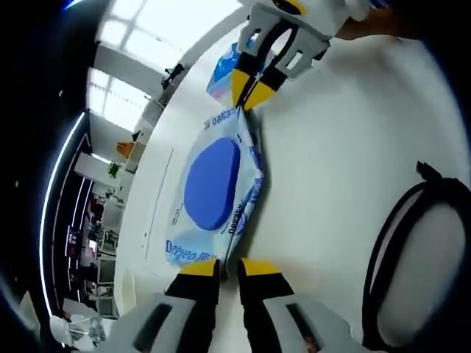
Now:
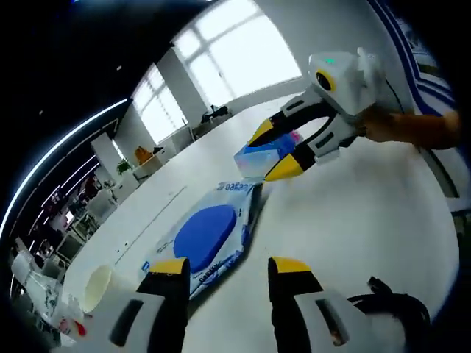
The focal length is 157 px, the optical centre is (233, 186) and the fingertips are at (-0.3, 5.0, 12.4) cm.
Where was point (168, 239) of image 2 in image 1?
[178, 205]
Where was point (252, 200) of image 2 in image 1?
[247, 119]
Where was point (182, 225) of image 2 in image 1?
[185, 182]
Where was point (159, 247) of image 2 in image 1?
[173, 218]
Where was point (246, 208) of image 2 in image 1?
[243, 129]
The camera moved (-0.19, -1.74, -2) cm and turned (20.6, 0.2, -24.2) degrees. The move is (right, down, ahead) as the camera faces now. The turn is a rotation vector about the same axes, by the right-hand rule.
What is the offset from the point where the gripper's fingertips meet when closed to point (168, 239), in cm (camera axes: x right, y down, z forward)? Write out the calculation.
In image 1: (178, 205)
Lens distortion: too large to triangulate
Depth by eye ~ 24.2 cm
Right of the camera ~ -11.0 cm
Down from the camera ~ 9.0 cm
From the fingertips = (right, down, depth) - fingertips = (-11.0, 9.0, 24.2) - (-0.3, 5.0, 12.4) = (-10.7, 4.0, 11.8) cm
If I closed now, would that point be between the fingertips? no
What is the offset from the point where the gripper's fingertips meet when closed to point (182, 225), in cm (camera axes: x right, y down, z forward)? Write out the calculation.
In image 1: (185, 182)
Lens distortion: small
Corrected for the turn = (185, 182) rotated by (-20.6, -0.2, 24.2) degrees = (177, 218)
Parallax in y = 218 - 225 = -7 px, too small to triangulate
Depth by eye ~ 25.4 cm
Right of the camera ~ -8.7 cm
Down from the camera ~ 6.6 cm
From the fingertips = (right, down, depth) - fingertips = (-8.7, 6.6, 25.4) - (-0.3, 5.0, 12.4) = (-8.4, 1.6, 13.0) cm
If I closed now, would that point be between the fingertips? no
